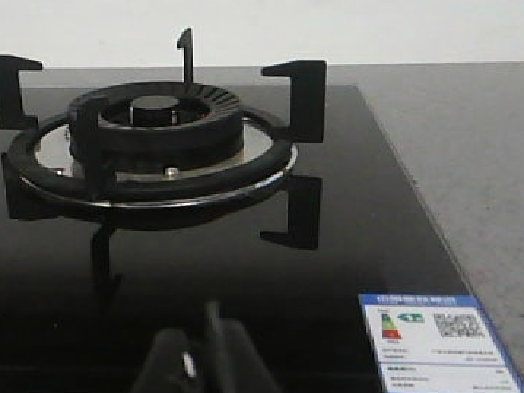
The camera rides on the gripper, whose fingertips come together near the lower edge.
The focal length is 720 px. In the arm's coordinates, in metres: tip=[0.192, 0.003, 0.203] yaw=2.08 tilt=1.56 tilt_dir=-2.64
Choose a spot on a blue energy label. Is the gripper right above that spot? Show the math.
Blue energy label: at (440, 346)
Going straight down, the gripper lands: below the picture
Gap right in the picture ~ 0.082 m
Gap up in the picture ~ 0.125 m
Picture right, in the arm's axes = (cos(yaw), sin(yaw)) = (cos(2.08), sin(2.08)) = (-0.487, 0.873)
Picture up, in the arm's axes = (-sin(yaw), cos(yaw)) = (-0.873, -0.487)
Move = gap right * picture right + gap up * picture up = 0.082 * (-0.487, 0.873) + 0.125 * (-0.873, -0.487) = (-0.149, 0.011) m
New position = tip + move = (0.192, 0.003) + (-0.149, 0.011) = (0.043, 0.014) m
Distance to move = sqrt((-0.149)**2 + 0.011**2) = 0.149 m
Lined up (within 0.02 m)? 0.149 >= 0.02, so no
